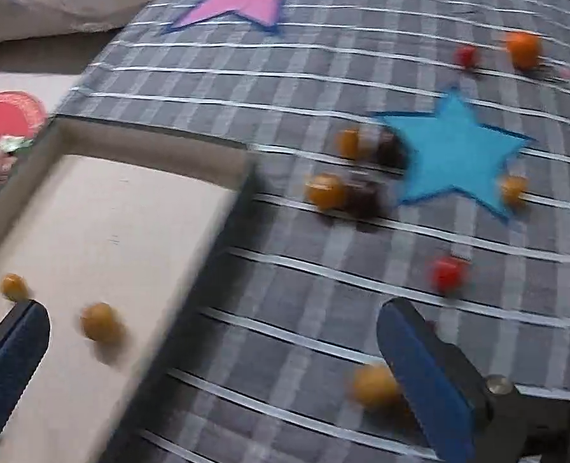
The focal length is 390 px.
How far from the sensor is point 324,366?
0.210 metres

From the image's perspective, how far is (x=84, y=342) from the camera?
0.227 meters

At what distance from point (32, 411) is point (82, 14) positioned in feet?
4.686

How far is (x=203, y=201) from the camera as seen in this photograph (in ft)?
0.891

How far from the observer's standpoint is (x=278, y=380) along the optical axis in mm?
209

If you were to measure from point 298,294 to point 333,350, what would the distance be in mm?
40

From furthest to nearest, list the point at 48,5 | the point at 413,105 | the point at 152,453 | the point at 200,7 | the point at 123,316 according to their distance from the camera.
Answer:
the point at 48,5 > the point at 200,7 > the point at 413,105 > the point at 123,316 > the point at 152,453

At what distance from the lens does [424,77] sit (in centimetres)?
30.6

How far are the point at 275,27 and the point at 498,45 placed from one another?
0.772ft

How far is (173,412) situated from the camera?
20.4 cm

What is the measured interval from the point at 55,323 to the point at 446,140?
31.2cm

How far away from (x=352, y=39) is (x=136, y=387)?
34.4cm

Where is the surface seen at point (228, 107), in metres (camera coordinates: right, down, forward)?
(-0.047, -0.105, 0.319)

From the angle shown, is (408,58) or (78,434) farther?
(408,58)

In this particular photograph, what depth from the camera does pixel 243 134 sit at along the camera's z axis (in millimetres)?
302

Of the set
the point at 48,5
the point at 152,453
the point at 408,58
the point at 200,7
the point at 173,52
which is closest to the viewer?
the point at 152,453

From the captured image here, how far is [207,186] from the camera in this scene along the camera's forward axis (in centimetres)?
27.7

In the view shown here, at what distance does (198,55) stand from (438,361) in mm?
373

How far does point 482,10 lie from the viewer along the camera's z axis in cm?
34.7

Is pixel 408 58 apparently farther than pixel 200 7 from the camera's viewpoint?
No

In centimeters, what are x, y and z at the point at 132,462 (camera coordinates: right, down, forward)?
(-8.1, 13.9, 19.0)

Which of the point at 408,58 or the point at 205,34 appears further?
the point at 205,34

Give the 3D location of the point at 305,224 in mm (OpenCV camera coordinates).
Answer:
(13, -4, 255)
